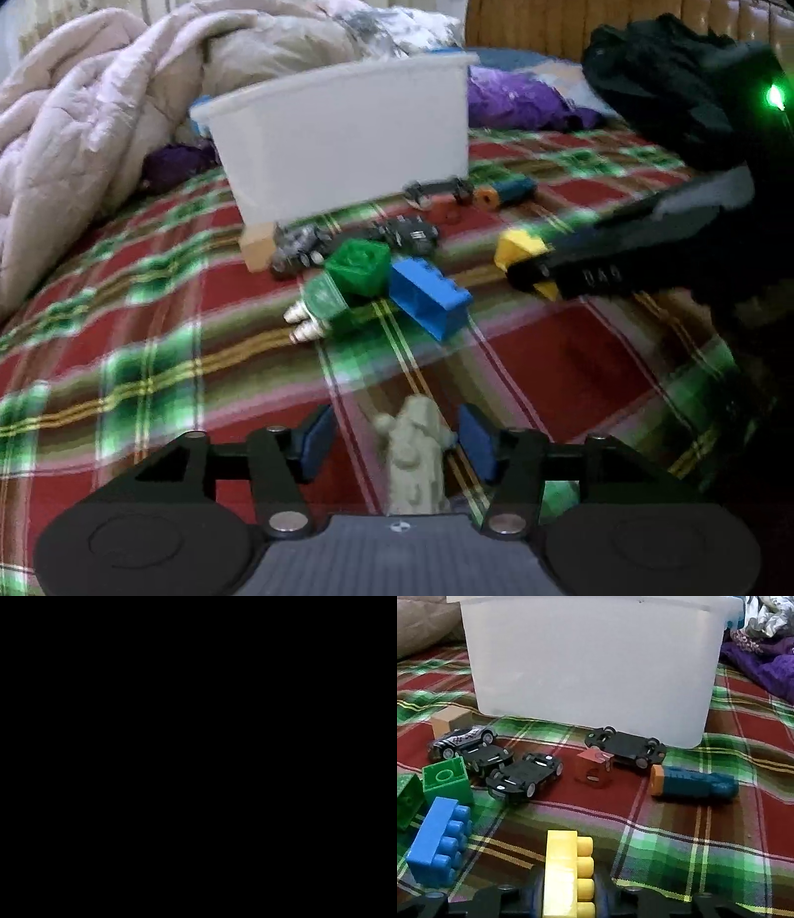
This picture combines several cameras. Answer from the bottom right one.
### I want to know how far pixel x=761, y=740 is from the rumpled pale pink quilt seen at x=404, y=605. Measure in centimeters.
Close to 67 cm.

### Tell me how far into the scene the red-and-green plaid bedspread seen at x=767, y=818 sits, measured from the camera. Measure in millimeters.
Depth: 207 mm.

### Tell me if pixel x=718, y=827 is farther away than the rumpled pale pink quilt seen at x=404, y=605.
Nope.

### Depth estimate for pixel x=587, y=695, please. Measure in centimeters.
Pixel x=587, y=695 sits about 29 cm away.

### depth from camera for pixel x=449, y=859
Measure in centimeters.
15 cm or so.

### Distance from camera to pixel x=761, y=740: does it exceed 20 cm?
Yep.

